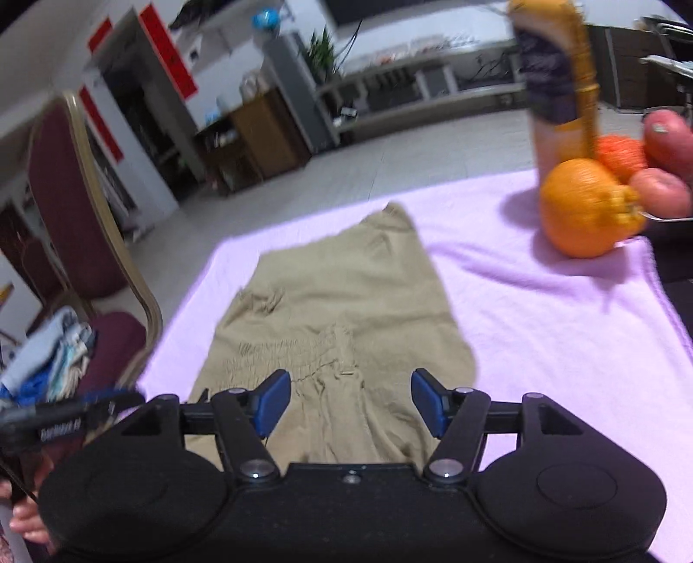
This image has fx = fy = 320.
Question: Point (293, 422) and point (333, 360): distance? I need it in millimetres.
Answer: 54

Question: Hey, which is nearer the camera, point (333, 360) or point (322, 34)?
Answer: point (333, 360)

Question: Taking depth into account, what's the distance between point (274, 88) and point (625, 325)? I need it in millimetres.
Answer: 2223

